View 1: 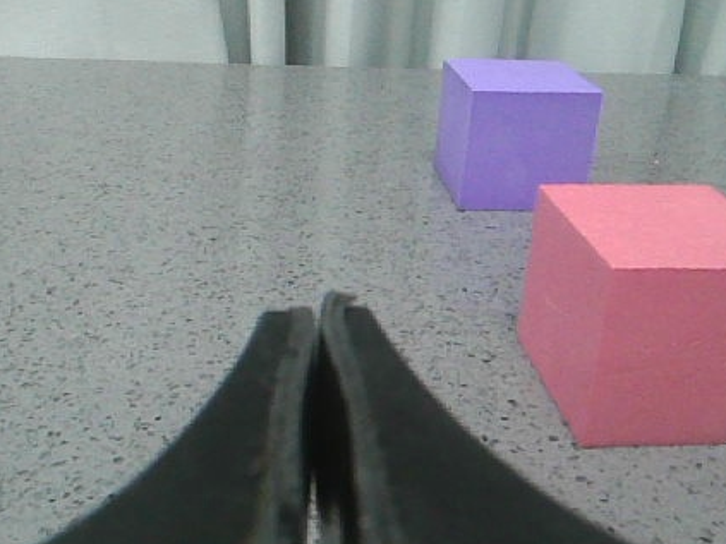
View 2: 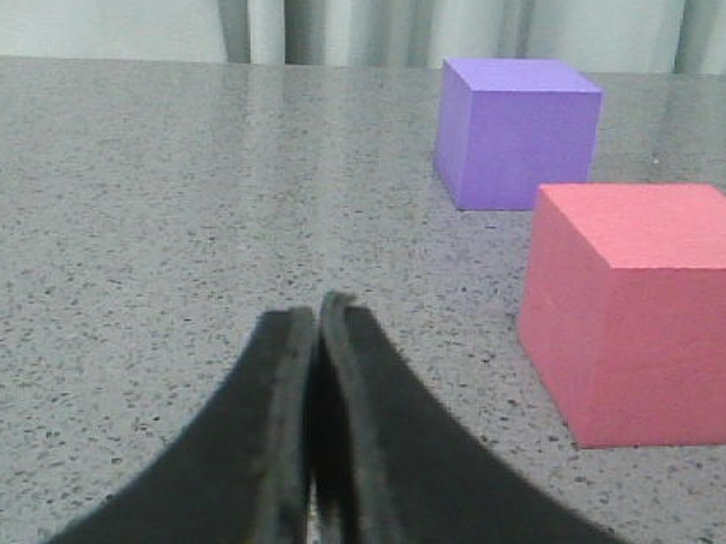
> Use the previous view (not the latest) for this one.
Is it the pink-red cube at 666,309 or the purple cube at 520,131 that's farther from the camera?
The purple cube
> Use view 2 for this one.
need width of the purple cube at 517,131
Approx. 3.2 in
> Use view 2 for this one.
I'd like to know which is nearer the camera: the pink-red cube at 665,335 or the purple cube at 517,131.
The pink-red cube
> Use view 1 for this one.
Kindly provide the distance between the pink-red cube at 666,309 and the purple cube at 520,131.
Approx. 6.6 in
